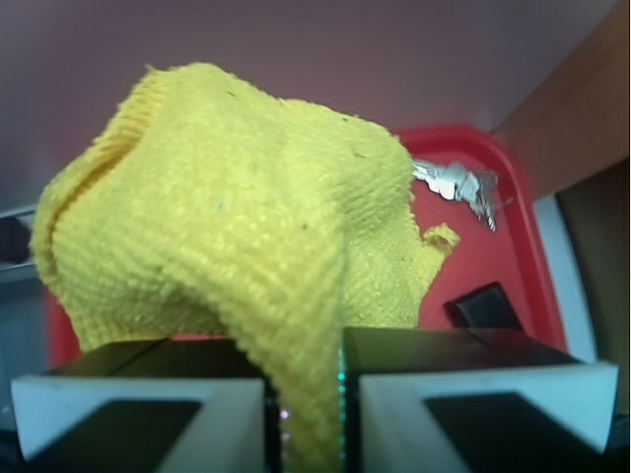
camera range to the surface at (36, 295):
28.0 centimeters.
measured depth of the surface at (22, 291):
27.9 centimeters.
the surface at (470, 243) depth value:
28.2 centimeters.
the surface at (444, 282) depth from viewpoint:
27.5 centimeters.
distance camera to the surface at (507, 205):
28.5 centimeters.
